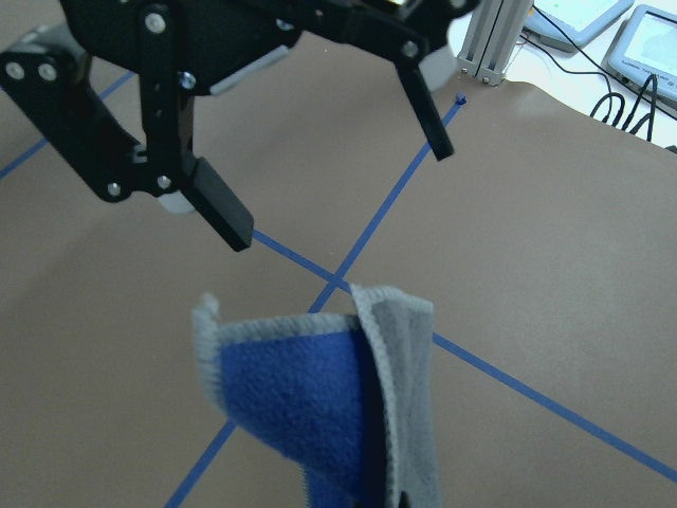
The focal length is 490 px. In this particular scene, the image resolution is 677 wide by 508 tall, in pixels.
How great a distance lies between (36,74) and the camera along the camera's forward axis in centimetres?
17.9

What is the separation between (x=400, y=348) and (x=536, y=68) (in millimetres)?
840

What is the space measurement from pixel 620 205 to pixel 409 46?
50.6cm

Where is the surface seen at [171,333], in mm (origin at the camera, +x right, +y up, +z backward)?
(-166, -81, -484)

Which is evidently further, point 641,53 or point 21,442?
point 641,53

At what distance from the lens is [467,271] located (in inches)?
21.04

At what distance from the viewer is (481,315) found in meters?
0.508

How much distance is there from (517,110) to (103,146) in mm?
589

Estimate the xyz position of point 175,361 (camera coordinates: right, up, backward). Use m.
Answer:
(-0.158, -0.105, -0.470)

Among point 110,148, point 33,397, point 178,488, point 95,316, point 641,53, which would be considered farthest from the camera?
point 641,53

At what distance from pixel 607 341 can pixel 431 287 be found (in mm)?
186

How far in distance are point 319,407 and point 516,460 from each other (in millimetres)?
381

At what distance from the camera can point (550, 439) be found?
17.65 inches

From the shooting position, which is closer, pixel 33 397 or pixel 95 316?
pixel 33 397

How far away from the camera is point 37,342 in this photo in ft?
1.552

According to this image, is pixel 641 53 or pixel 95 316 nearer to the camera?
pixel 95 316

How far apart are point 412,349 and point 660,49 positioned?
0.979 m

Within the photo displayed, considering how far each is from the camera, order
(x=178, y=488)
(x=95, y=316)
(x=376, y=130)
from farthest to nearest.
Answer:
(x=376, y=130) > (x=95, y=316) > (x=178, y=488)

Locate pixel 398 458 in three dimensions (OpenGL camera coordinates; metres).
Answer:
(0.016, -0.058, -0.137)

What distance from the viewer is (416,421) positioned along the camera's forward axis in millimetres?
159

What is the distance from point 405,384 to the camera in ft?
0.473

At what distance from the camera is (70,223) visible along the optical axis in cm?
54.2

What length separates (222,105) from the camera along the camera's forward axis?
2.120 ft
